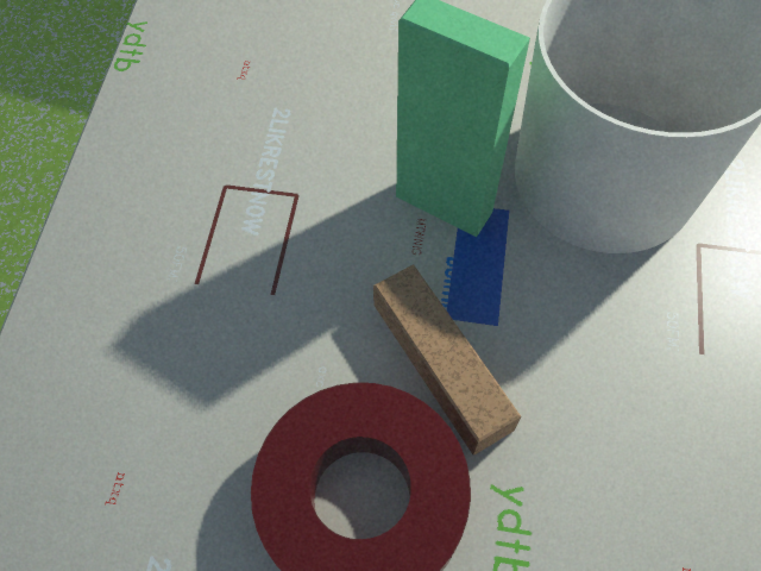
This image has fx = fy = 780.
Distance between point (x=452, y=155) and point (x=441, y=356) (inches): 2.7
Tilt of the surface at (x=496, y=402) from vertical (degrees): 90
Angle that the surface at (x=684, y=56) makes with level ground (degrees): 88
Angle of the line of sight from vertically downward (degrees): 27
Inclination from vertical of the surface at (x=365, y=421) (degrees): 90
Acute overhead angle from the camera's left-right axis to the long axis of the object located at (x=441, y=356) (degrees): 59
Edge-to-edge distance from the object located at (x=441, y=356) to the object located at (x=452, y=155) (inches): 1.2
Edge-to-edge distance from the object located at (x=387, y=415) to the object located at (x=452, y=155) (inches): 3.0
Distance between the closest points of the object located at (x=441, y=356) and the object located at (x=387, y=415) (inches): 0.2
